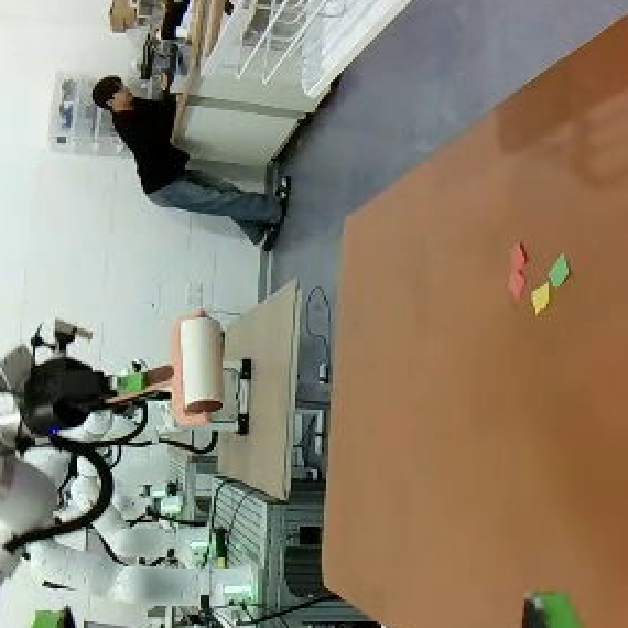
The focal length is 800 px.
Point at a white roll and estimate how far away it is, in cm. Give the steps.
Location: (201, 333)
Opposite edges: (201, 318), (201, 413)
Span in the image = 413 − 318 = 95 px
True span ≈ 10.7 cm
Depth = focal length × true span ÷ span in the image = 800 × 10.7 ÷ 95 = 90.1 cm
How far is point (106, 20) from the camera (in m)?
3.781
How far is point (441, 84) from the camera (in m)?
2.584
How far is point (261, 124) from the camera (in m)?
3.832
